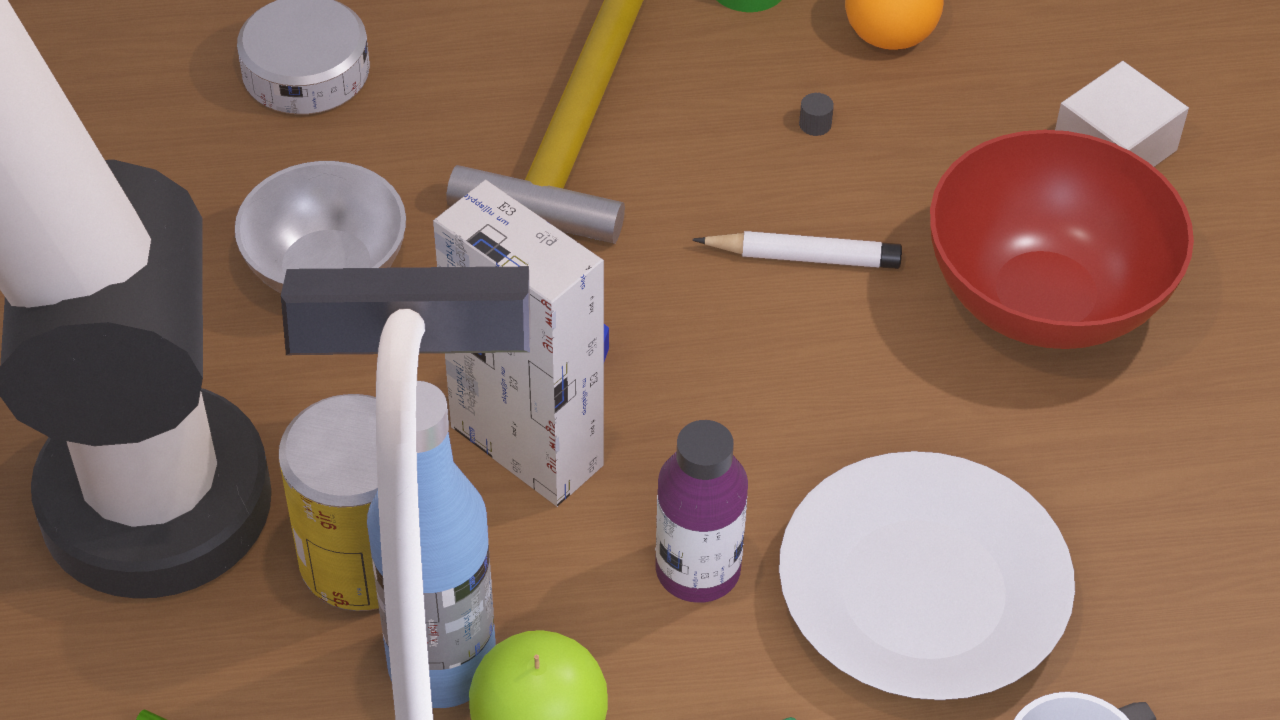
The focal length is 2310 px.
How far is the plate seen at (927, 575) from me, looking through this camera, in m? Depth: 1.31 m.
Verify: the cap seen at (816, 114) has smaller depth from the camera than point (573, 316). no
What's the depth of the bottle seen at (701, 514) in this frame, in m? Somewhere near 1.23 m.
How far is the marker seen at (809, 249) from me, looking through this camera, in m? Its depth is about 1.44 m.
Compute the depth of point (101, 486) in camera coordinates. Measure in m. 1.26 m or so.
Depth of point (1132, 258) from the viewer, in m? It's about 1.44 m away.
How far is the marker seen at (809, 249) from the cap seen at (816, 114), in m? My estimate is 0.11 m.
How much distance separates the camera from point (713, 719), in m? I'd say 1.25 m.
